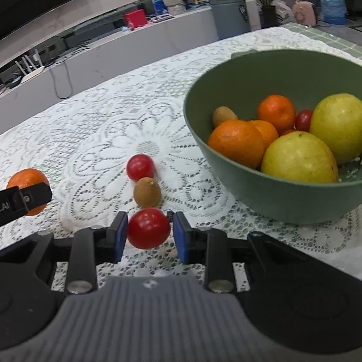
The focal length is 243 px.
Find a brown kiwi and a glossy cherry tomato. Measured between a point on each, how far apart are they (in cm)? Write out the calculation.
Brown kiwi: at (147, 192), depth ≈ 22.4 cm
Glossy cherry tomato: at (149, 228), depth ≈ 13.5 cm
Difference across the image ≈ 1.0 cm
Depth difference = 22.4 - 13.5 = 8.9 cm
Total distance = sqrt(difference across the image^2 + depth difference^2) = sqrt(1.0^2 + 8.9^2) = 9.0 cm
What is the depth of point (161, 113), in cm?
35.9
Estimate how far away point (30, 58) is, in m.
1.618
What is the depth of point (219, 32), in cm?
148.4
